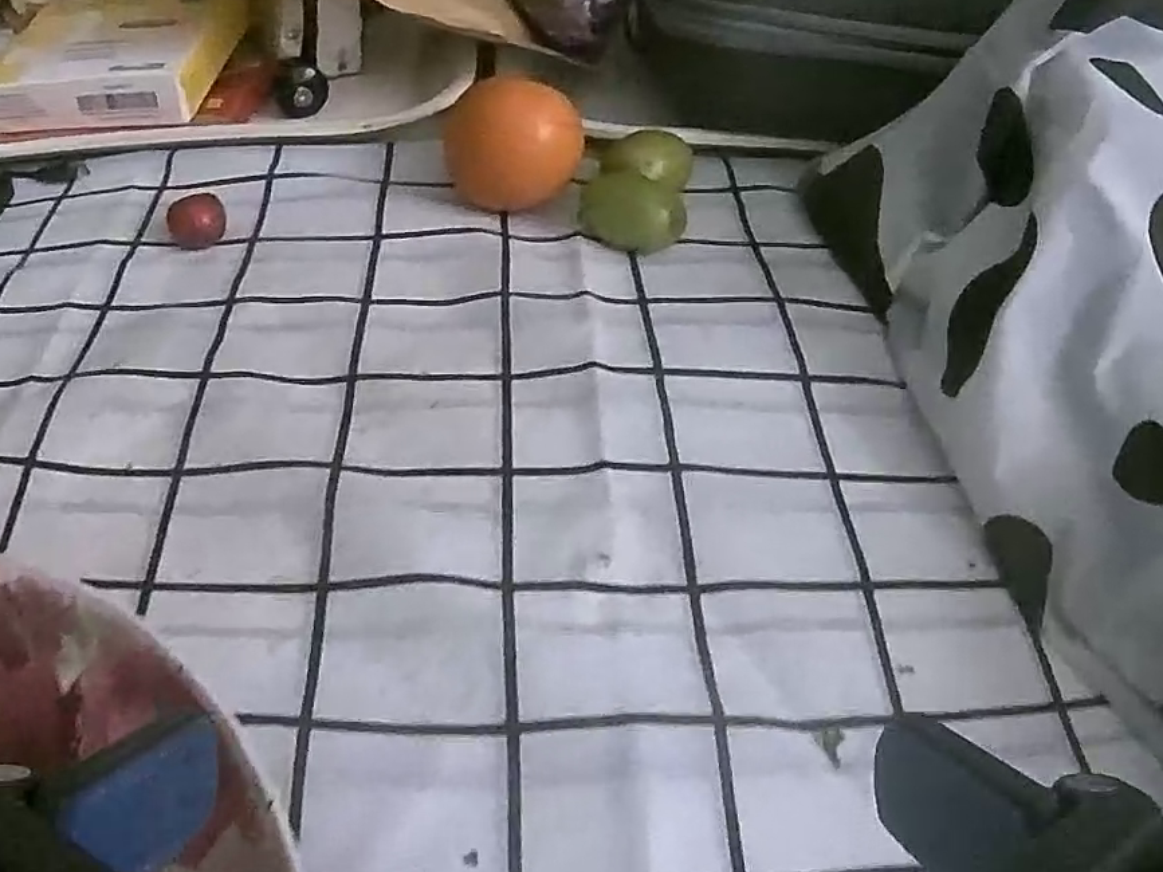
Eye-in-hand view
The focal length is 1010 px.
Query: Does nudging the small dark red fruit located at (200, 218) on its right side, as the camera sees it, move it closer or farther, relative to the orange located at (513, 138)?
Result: farther
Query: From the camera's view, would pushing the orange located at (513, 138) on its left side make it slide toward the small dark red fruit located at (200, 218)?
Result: no
